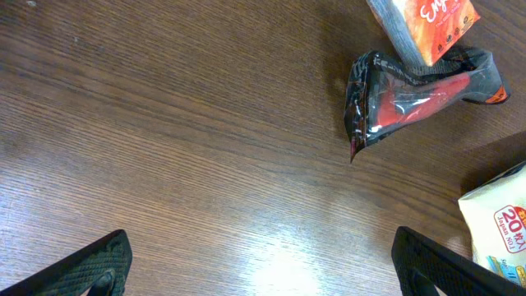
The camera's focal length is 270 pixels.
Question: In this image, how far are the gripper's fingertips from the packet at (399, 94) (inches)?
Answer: The fingertips are 6 inches from the packet at (399, 94).

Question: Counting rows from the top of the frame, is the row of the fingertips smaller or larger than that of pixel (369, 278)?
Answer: The row number is smaller for the fingertips.

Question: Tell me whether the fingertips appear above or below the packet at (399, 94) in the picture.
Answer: The fingertips appear below the packet at (399, 94) in the picture.

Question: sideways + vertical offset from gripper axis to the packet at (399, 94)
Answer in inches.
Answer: The alignment correction needed for the packet at (399, 94) in gripper coordinates is 4 inches right and 1 inch up.

